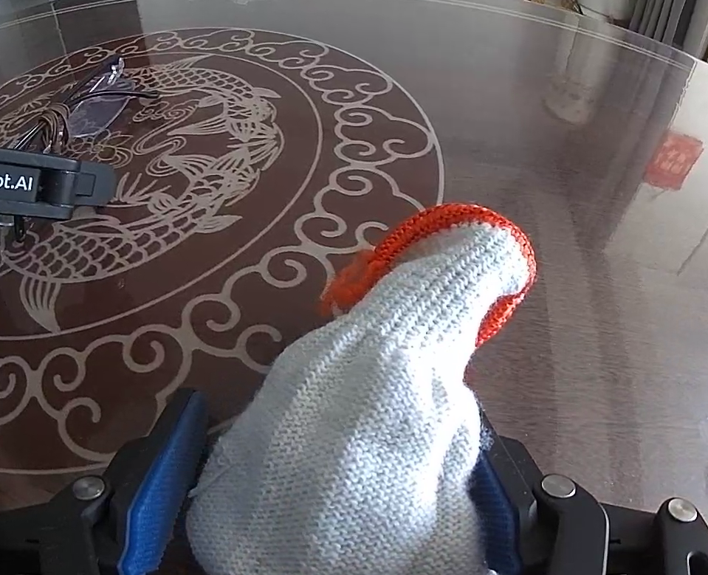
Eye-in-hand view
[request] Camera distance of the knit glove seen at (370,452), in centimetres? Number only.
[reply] 8.4
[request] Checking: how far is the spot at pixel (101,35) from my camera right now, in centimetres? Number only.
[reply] 28.1
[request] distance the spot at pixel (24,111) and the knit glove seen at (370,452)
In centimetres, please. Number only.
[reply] 27.6
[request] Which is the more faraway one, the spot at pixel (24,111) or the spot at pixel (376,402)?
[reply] spot at pixel (24,111)
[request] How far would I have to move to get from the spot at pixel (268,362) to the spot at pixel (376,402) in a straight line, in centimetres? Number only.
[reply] 4.3
